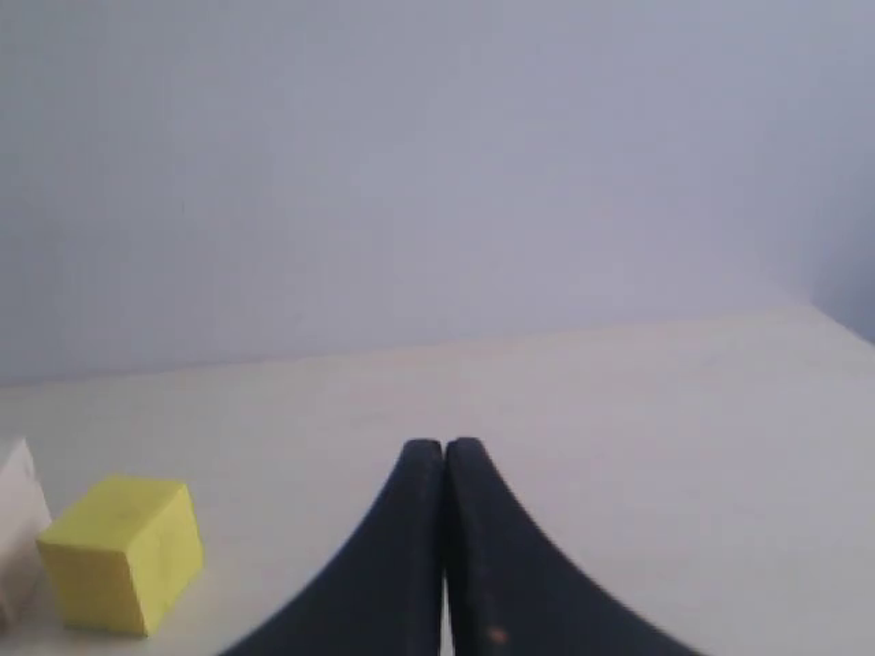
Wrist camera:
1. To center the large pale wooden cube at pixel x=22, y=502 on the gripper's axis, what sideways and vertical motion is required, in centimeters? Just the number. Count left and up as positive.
26.4, -20.1
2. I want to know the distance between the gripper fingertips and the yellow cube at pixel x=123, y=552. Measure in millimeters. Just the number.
319
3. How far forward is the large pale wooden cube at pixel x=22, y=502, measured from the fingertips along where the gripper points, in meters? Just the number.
0.267
